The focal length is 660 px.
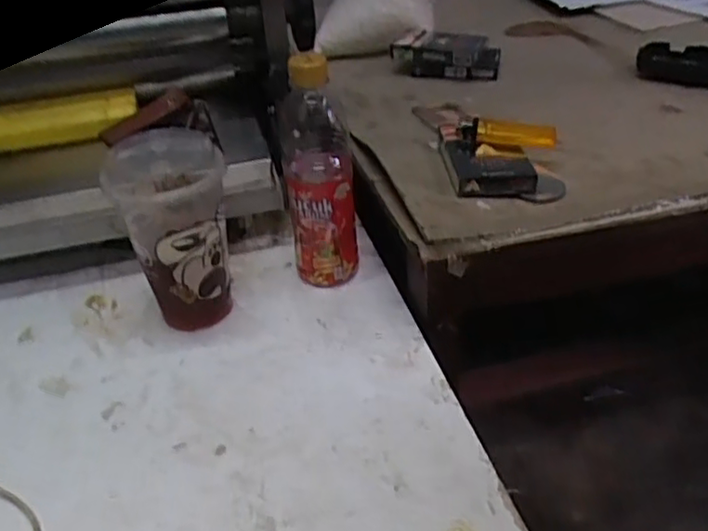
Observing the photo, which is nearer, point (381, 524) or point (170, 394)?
point (381, 524)

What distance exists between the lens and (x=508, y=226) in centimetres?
48.3

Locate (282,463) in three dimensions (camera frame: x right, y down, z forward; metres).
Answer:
(-0.046, 0.129, 0.431)

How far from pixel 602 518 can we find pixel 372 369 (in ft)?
2.683

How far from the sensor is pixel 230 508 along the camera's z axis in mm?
408

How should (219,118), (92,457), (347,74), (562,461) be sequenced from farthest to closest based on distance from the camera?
(562,461)
(347,74)
(219,118)
(92,457)

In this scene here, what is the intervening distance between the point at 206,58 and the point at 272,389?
1.140 feet

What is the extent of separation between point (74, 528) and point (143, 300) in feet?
0.736

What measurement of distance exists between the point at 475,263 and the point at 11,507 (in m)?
0.348

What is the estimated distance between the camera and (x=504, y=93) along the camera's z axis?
2.546 ft

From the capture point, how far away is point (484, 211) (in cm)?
50.4

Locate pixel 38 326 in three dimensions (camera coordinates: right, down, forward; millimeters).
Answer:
(-271, 52, 568)

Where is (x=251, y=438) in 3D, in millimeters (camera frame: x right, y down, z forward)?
(-69, 117, 448)

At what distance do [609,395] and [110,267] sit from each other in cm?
113.6

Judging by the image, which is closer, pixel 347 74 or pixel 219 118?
pixel 219 118

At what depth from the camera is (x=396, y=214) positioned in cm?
50.0

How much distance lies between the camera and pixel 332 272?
1.889 ft

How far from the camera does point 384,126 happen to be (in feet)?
2.236

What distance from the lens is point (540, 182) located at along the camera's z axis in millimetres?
512

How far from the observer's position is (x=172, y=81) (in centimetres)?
67.7

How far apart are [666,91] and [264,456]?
0.568 metres

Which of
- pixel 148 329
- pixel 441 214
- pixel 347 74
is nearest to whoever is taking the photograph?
pixel 441 214

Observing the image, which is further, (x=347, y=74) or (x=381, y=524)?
(x=347, y=74)
